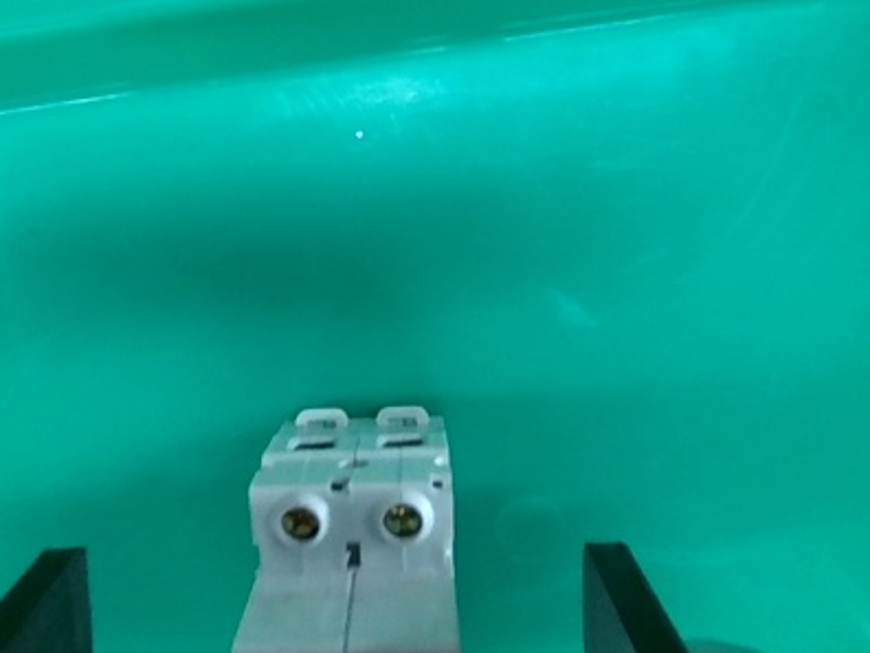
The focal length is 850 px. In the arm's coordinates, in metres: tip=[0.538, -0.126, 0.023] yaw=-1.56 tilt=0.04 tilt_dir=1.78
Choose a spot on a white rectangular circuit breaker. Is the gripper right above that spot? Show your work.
White rectangular circuit breaker: pixel (350, 603)
Where the gripper would land: (336, 561)
Error right in the picture ≈ 0.005 m
Error up in the picture ≈ 0.004 m
Picture right, in the arm's axes = (cos(yaw), sin(yaw)) = (cos(-1.56), sin(-1.56)) = (0.011, -1.000)
Picture up, in the arm's axes = (-sin(yaw), cos(yaw)) = (1.000, 0.011)
Move = error right × picture right + error up × picture up = 0.005 × (0.011, -1.000) + 0.004 × (1.000, 0.011) = (0.004, -0.005) m
Goal = tip + move = (0.538, -0.126) + (0.004, -0.005) = (0.542, -0.131) m
Length of the move = √(0.004² + (-0.005)²) = 0.006 m
Lined up (within 0.02 m)? 0.006 < 0.02, so yes
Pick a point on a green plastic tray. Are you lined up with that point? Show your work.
Green plastic tray: pixel (343, 9)
Where the gripper would land: (336, 561)
Error right in the picture ≈ 0.002 m
Error up in the picture ≈ 0.106 m
Picture right, in the arm's axes = (cos(yaw), sin(yaw)) = (cos(-1.56), sin(-1.56)) = (0.011, -1.000)
Picture up, in the arm's axes = (-sin(yaw), cos(yaw)) = (1.000, 0.011)
Move = error right × picture right + error up × picture up = 0.002 × (0.011, -1.000) + 0.106 × (1.000, 0.011) = (0.106, -0.001) m
Goal = tip + move = (0.538, -0.126) + (0.106, -0.001) = (0.644, -0.127) m
Length of the move = √(0.106² + (-0.001)²) = 0.106 m
Lined up (within 0.02 m)? 0.106 ≥ 0.02, so no
